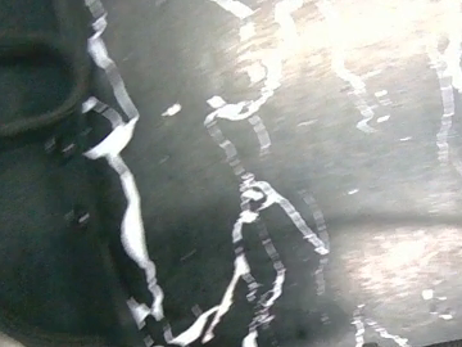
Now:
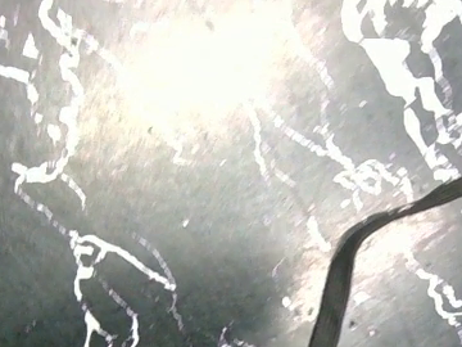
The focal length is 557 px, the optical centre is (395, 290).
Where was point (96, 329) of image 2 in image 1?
[244, 274]
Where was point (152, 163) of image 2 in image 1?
[338, 124]
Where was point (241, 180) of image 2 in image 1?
[419, 161]
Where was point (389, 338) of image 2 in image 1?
out of view
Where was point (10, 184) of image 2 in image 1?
[204, 115]
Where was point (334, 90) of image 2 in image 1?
out of view
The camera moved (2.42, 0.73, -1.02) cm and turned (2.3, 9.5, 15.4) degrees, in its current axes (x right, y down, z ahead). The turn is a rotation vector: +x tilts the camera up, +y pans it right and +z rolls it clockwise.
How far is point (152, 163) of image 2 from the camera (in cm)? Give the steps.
In image 1: (338, 124)
Lens distortion: small
Corrected for the turn = (338, 124) rotated by (-2.3, -9.5, -15.4) degrees = (204, 176)
Disparity in x = 204 - 152 = 52 px
Pixels from centre = 204 - 395 = -191 px
Depth = (focal length * move right - pixels from centre * move ahead) / disparity = (557 * 2.42 - (-191) * (-1.02)) / 52 = (1347.94 - 194.82) / 52 = 1153.12 / 52 = 22.2 cm
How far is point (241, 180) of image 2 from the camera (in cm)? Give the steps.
In image 1: (419, 161)
Lens distortion: small
Corrected for the turn = (419, 161) rotated by (-2.3, -9.5, -15.4) degrees = (295, 193)
Disparity in x = 295 - 241 = 54 px
Pixels from centre = 295 - 395 = -100 px
Depth = (focal length * move right - pixels from centre * move ahead) / disparity = (557 * 2.42 - (-100) * (-1.02)) / 54 = (1347.94 - 102) / 54 = 1245.94 / 54 = 23.1 cm
